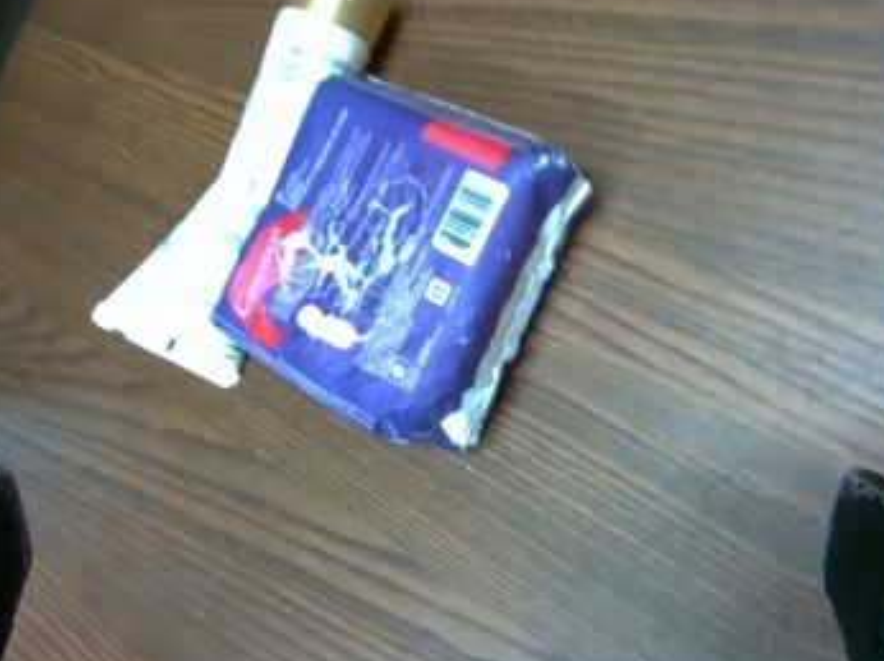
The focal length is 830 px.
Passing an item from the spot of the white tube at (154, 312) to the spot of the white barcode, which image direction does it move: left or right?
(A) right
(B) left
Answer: A
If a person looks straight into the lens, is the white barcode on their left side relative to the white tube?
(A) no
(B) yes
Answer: B
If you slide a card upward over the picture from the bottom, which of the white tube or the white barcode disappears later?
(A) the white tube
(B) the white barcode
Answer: B
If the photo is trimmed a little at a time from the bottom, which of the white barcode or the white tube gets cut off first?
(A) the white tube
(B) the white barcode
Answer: A
